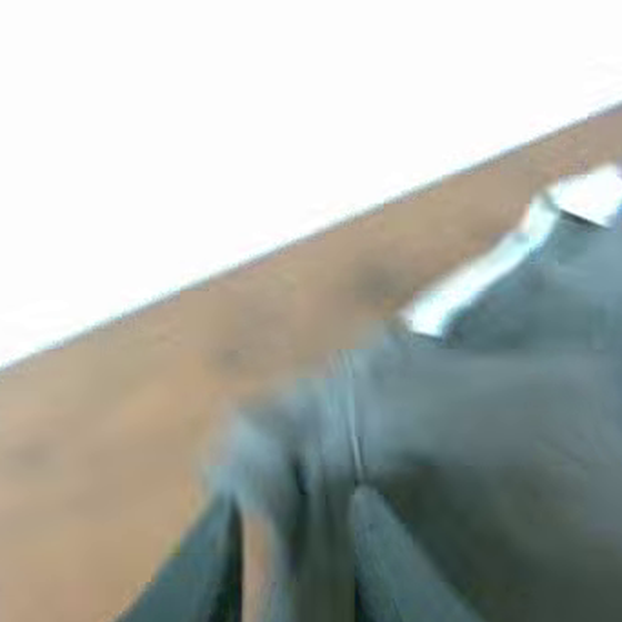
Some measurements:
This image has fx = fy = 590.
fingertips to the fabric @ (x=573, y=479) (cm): 17.4
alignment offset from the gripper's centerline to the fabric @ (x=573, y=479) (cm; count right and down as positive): 10.9, 7.8
